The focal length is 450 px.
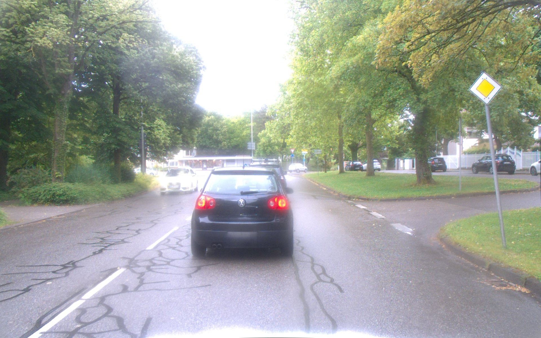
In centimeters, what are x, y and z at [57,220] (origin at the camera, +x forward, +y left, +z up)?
(1417, 679, -161)

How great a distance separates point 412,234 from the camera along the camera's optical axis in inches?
400

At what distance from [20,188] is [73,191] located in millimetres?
2702

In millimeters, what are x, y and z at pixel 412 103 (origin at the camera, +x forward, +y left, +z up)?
(19019, -5759, 2518)

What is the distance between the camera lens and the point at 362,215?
556 inches

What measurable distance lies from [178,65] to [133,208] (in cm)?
988

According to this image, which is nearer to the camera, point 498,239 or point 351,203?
point 498,239

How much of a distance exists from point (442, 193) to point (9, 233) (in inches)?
612

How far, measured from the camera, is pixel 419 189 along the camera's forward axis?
829 inches

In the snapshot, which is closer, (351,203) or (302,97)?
(351,203)

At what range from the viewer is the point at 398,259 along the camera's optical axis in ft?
25.1

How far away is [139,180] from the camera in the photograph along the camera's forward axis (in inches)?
1236

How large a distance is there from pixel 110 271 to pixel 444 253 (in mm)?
5703

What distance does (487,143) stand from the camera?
55707mm

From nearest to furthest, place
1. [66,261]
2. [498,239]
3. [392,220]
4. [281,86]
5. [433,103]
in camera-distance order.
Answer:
[66,261]
[498,239]
[392,220]
[433,103]
[281,86]

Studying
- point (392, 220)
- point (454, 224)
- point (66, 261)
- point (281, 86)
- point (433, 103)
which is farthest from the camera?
point (281, 86)

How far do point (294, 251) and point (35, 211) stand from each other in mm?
13374

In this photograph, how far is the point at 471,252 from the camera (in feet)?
25.5

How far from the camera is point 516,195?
668 inches

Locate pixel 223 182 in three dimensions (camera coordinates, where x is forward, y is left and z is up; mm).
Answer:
(7575, 849, -265)

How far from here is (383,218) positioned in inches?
524

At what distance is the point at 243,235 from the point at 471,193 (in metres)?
14.4

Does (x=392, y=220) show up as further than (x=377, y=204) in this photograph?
No
